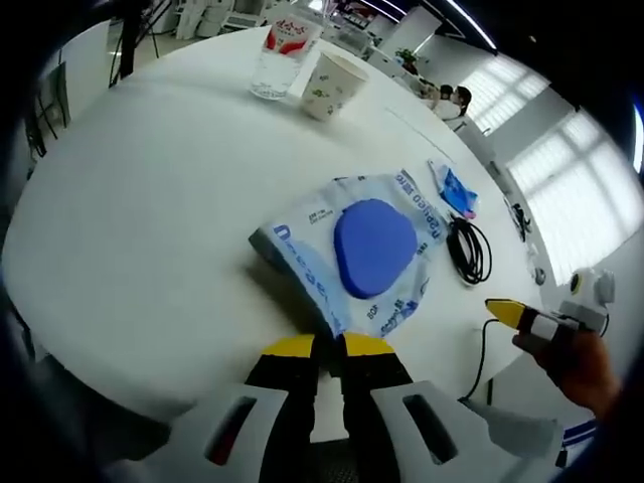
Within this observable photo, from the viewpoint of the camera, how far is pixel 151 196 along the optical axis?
10.9 cm

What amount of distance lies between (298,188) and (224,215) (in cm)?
6.9

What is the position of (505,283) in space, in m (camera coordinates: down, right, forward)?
(0.111, 0.455, 0.400)

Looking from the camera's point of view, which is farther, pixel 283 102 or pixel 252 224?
pixel 283 102

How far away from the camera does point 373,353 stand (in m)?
0.083

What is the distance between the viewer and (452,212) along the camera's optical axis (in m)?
0.319

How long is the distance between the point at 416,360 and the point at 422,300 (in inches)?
2.49

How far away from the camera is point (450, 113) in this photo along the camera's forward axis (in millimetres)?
1690

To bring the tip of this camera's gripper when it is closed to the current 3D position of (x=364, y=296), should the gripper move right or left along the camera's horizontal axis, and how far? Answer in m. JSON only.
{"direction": "right", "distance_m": 0.029}

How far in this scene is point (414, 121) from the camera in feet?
1.668

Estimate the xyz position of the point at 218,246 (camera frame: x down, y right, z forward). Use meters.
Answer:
(0.004, -0.071, 0.125)

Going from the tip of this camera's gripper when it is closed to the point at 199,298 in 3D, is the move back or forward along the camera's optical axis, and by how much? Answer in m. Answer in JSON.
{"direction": "back", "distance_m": 0.018}

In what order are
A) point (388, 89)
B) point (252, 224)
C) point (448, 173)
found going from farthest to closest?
point (388, 89) → point (448, 173) → point (252, 224)

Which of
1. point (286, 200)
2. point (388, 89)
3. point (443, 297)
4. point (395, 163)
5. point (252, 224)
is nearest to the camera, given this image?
point (252, 224)

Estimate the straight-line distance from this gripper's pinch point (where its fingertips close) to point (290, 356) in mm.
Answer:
44

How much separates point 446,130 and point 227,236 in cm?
105.7

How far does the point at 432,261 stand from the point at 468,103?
2420mm

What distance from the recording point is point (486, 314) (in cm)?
27.4

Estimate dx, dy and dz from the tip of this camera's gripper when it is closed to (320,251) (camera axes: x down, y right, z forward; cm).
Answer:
(-4.3, -0.3, 2.5)

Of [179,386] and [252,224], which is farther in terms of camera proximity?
[252,224]

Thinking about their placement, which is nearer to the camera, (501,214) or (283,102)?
(283,102)

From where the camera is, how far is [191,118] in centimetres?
15.0

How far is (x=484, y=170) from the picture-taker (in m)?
1.028

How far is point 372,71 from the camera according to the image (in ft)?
2.116

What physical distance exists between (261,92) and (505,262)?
2.326ft

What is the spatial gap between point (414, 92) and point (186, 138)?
3.360 m

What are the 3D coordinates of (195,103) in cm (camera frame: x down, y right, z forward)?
(-14.7, -14.3, 15.9)
